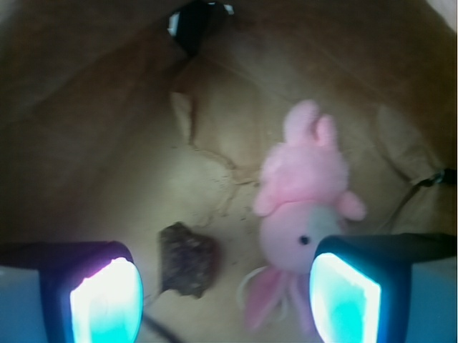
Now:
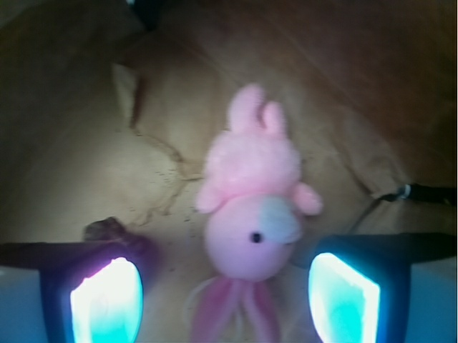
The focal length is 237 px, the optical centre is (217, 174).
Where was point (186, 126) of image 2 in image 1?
[234, 136]
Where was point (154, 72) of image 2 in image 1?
[201, 93]
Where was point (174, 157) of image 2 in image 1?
[228, 166]
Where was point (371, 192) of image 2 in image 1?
[409, 179]
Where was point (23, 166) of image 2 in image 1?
[99, 185]
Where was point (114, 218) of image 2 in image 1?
[180, 222]
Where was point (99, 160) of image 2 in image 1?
[162, 174]
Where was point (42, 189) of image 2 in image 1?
[117, 204]
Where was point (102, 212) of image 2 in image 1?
[170, 218]
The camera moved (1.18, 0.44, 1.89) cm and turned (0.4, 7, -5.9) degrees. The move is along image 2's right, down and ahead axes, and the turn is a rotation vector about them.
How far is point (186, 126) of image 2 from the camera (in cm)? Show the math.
In image 1: (234, 136)
Lens distortion: small
Without the rotation = (234, 136) rotated by (-0.4, -7, 5.9) degrees = (209, 138)
Parallax in x = 209 − 186 = 23 px
Pixels from centre = 209 − 217 = -8 px
Depth = (focal length × move right − pixels from centre × move ahead) / parallax = (237 × 1.18 − (-8) × 1.89) / 23 = (279.66 − (-15.12)) / 23 = 294.78 / 23 = 12.8 cm
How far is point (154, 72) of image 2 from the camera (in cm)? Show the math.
In image 1: (201, 93)
Lens distortion: small
Without the rotation = (201, 93) rotated by (-0.4, -7, 5.9) degrees = (180, 91)
Parallax in x = 180 − 154 = 26 px
Pixels from centre = 180 − 217 = -37 px
Depth = (focal length × move right − pixels from centre × move ahead) / parallax = (237 × 1.18 − (-37) × 1.89) / 26 = (279.66 − (-69.93)) / 26 = 349.59 / 26 = 13.4 cm
